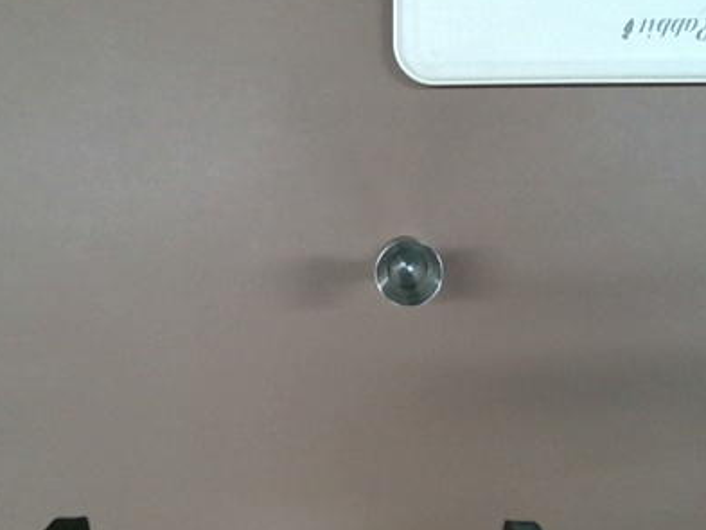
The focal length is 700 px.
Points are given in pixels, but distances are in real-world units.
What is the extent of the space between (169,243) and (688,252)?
1.470ft

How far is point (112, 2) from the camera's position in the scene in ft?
1.929

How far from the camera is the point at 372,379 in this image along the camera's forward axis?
61.4cm

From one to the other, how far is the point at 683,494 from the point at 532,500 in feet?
0.445

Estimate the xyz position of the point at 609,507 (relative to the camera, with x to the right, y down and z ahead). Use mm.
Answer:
(233, 220, 622)

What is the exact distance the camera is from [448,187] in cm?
60.0

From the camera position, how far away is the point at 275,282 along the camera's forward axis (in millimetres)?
608

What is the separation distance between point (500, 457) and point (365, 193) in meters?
0.264

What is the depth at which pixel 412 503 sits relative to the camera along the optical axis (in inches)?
24.55

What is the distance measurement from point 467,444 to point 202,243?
0.295 m

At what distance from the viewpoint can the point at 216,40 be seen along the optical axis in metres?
0.590

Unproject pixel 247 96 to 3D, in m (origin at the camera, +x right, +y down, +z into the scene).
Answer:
(-0.090, -0.142, 0.594)

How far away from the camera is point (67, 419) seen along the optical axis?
0.619 metres

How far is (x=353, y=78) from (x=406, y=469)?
0.346m

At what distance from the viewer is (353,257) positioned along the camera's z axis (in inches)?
23.85

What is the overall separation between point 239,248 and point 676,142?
381 millimetres

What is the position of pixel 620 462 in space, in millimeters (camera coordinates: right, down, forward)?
(240, 177, 618)

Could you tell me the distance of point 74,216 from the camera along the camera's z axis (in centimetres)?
60.3
